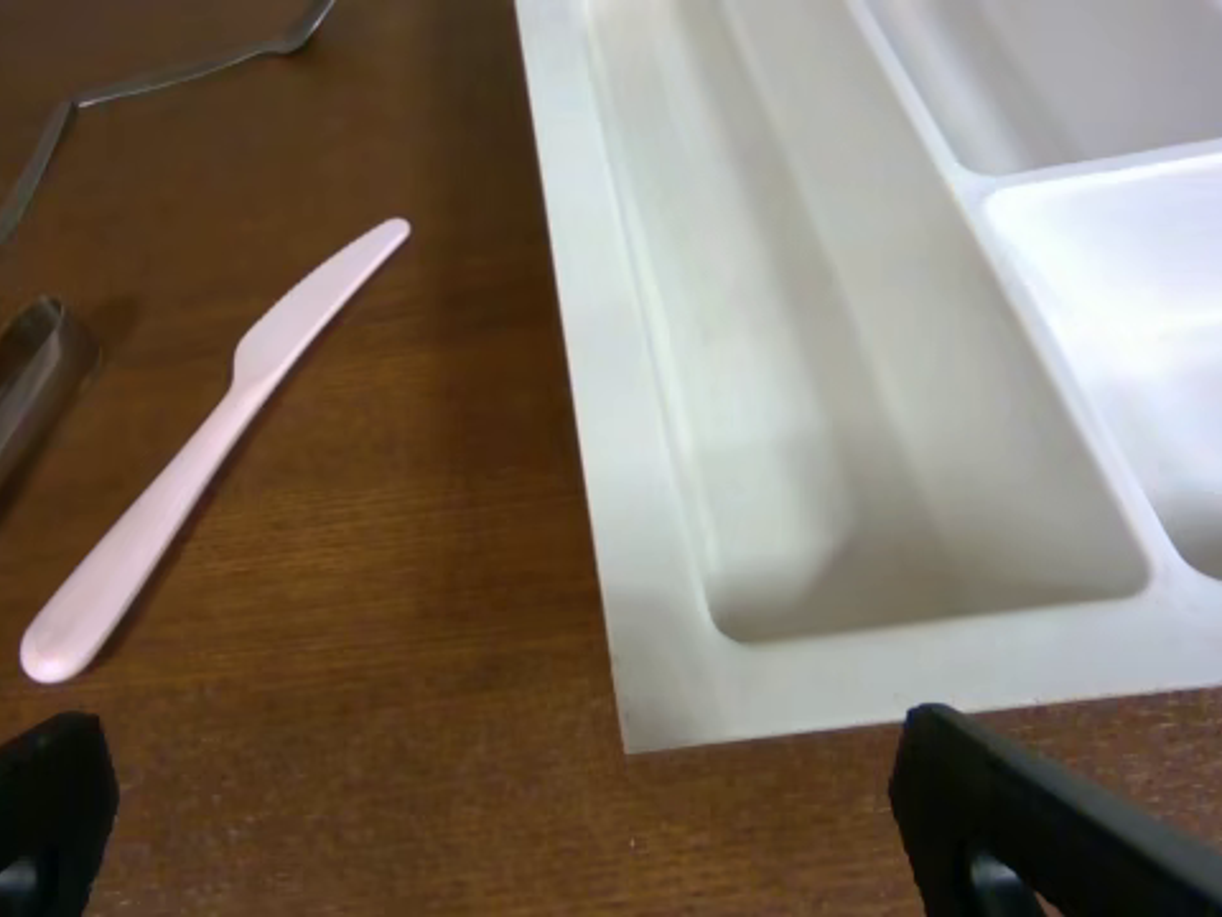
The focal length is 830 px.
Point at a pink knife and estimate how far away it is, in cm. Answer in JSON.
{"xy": [62, 640], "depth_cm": 21.5}
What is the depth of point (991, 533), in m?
0.18
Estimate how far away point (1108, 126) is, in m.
0.24
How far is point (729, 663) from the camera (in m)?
0.15
